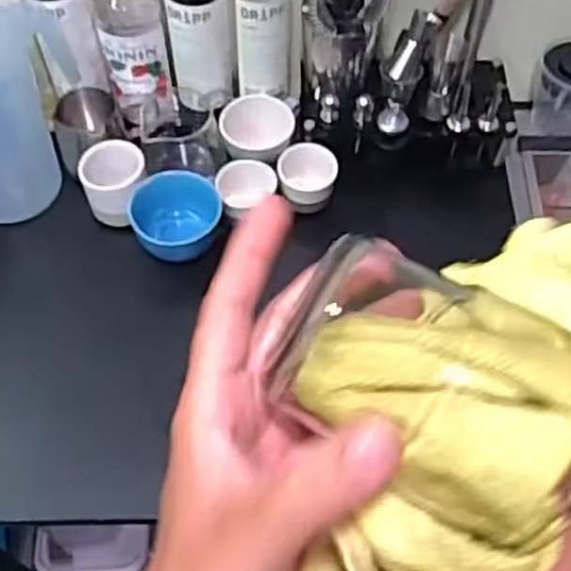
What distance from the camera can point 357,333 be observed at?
0.866ft

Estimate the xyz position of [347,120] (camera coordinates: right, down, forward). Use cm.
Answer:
(7.1, -18.5, 83.6)

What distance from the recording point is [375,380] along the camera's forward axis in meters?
0.260

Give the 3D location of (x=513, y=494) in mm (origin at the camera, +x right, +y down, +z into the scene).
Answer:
(74, 68, 238)

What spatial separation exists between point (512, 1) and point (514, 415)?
727mm

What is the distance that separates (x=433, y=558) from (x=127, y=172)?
2.041ft

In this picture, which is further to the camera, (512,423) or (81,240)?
(81,240)

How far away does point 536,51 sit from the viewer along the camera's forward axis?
0.869m

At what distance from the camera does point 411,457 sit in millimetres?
247

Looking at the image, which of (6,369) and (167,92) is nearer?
(167,92)

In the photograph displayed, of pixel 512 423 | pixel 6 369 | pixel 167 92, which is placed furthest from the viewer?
pixel 6 369

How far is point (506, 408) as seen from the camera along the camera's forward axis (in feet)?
0.797

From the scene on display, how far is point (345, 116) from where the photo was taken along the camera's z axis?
2.736 ft

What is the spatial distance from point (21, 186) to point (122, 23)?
20.9cm

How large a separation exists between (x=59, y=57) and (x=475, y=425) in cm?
69.4

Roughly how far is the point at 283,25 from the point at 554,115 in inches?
13.05

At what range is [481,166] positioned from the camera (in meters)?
0.946

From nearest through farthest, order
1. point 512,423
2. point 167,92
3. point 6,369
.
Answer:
point 512,423 → point 167,92 → point 6,369

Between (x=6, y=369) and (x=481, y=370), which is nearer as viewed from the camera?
(x=481, y=370)

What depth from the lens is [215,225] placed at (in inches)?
30.79

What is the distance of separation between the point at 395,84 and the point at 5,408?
0.607m

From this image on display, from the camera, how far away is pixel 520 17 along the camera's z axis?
855mm

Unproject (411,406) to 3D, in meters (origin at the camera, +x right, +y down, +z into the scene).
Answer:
(0.044, 0.042, 0.253)
